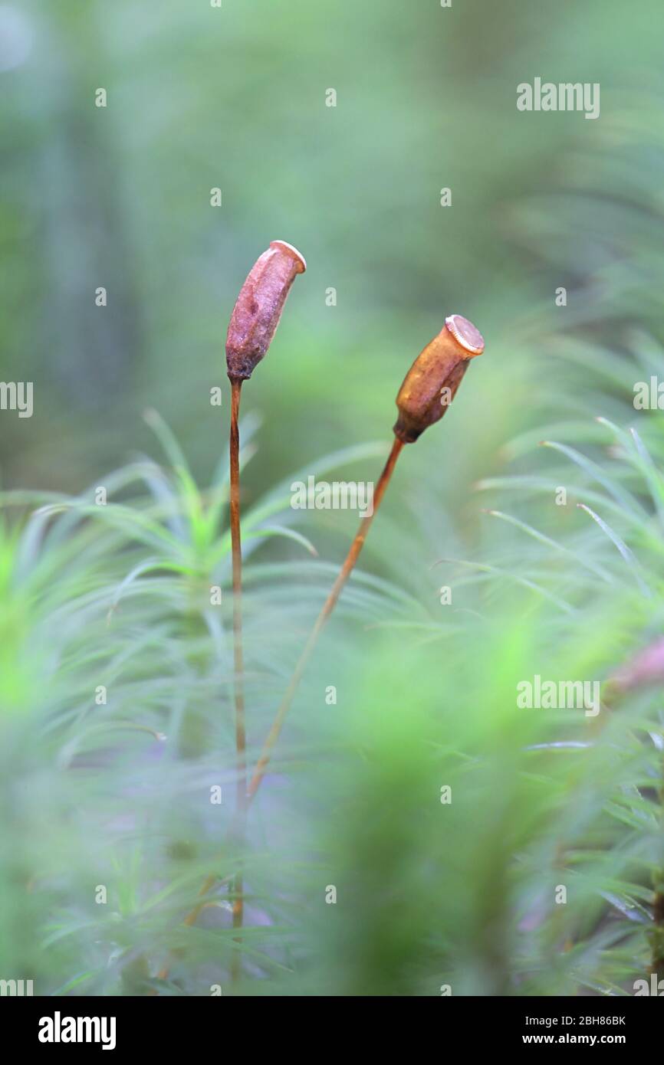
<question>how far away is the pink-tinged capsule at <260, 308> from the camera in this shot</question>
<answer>0.049 meters</answer>
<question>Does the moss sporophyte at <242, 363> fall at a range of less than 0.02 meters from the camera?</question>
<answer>no</answer>
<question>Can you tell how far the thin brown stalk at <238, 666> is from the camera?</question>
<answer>0.049 meters</answer>
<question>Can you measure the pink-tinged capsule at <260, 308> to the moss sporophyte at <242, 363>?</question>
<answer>0.002 meters</answer>
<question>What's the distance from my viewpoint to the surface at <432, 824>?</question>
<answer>0.044 meters</answer>
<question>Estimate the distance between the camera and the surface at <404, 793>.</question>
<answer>0.043 meters</answer>
